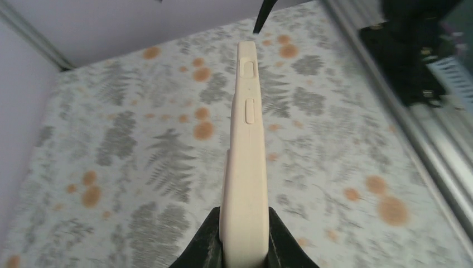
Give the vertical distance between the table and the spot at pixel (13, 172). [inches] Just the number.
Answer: 0.7
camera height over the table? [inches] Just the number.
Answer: 15.1
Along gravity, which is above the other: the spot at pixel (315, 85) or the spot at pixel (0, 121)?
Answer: spot at pixel (0, 121)
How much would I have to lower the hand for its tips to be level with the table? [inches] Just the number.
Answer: 11.2
